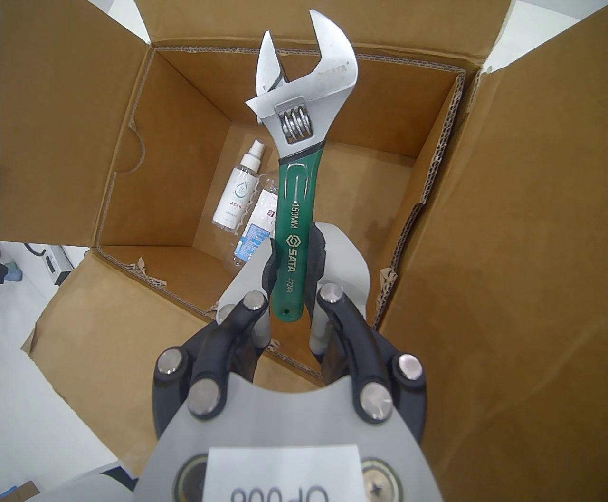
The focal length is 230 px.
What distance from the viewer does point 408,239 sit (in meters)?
0.160

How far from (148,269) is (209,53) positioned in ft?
0.733

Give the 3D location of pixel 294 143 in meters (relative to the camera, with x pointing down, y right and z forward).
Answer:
(-0.045, 0.000, 0.105)

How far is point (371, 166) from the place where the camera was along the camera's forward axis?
296 millimetres

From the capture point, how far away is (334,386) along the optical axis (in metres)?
0.061

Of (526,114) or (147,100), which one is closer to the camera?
(526,114)

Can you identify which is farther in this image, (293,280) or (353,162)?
(353,162)

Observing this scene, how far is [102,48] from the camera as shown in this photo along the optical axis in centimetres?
19.5

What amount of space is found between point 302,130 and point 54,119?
0.780 feet

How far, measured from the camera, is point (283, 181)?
0.365 ft

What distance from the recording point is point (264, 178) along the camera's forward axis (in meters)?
0.305

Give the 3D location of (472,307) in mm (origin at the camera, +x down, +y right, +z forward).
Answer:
(29, 80, 97)

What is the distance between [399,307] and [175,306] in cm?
18.2

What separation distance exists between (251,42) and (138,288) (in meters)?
0.242

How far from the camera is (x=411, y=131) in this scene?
225mm

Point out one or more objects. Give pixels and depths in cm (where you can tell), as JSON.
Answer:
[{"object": "adjustable wrench", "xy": [297, 157], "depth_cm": 10.7}, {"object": "clear plastic bottle", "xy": [254, 228]}, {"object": "open cardboard box", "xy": [80, 118], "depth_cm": 20.1}, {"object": "white spray bottle", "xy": [237, 190], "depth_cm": 32.0}]

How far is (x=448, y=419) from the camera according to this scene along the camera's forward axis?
3.69 inches

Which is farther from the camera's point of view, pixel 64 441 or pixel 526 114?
pixel 64 441
